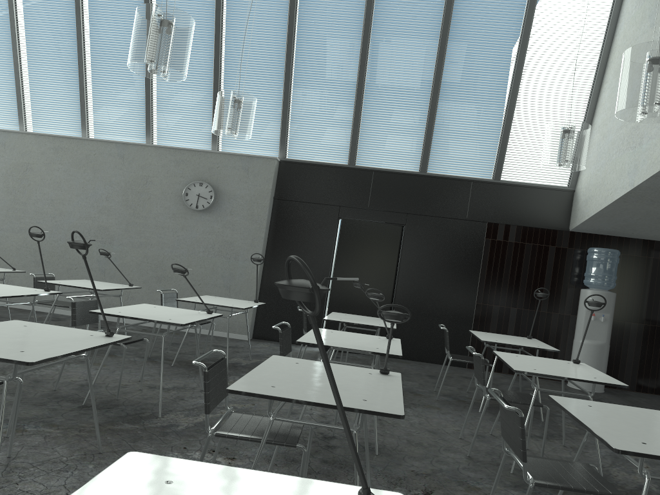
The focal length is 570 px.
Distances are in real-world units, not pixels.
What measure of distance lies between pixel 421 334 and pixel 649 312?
2.94 meters

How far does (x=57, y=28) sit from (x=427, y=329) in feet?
21.8

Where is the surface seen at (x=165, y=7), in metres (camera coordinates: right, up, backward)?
(-1.00, 1.47, -3.49)

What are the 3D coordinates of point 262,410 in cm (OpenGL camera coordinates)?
(-52, -126, -440)

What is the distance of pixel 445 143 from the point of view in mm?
7685

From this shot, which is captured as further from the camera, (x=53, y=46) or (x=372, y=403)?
(x=53, y=46)

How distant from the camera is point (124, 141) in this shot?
8112 millimetres

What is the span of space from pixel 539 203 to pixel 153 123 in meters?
5.51

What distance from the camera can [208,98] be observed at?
8.01m

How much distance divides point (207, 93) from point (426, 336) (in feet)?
14.8

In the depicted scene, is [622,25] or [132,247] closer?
[622,25]

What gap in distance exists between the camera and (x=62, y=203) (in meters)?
8.15

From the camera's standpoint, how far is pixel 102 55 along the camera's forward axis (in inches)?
318

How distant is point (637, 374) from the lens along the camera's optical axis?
292 inches

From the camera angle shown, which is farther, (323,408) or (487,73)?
(487,73)

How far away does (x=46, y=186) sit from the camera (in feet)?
26.9

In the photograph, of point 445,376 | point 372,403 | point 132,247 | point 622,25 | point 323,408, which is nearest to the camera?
point 372,403

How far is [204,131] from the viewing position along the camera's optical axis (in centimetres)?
813

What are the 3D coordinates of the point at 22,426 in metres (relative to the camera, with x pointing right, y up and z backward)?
(-1.84, -1.07, -3.42)

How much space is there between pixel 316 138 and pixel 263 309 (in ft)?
8.15

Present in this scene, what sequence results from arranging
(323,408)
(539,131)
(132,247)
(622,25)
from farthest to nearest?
(132,247) → (539,131) → (622,25) → (323,408)

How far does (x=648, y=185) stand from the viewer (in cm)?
554

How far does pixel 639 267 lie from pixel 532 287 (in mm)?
1370
